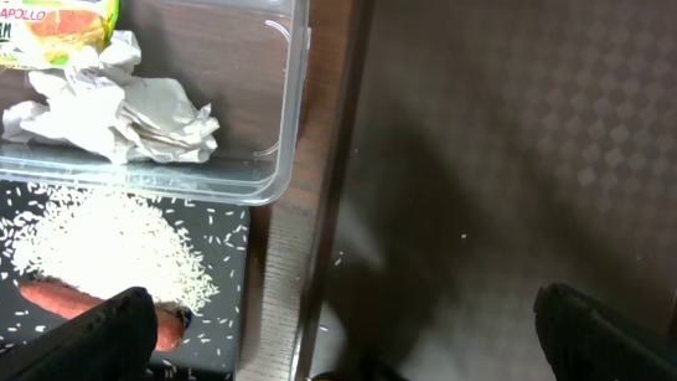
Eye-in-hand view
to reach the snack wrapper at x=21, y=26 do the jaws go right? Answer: nope
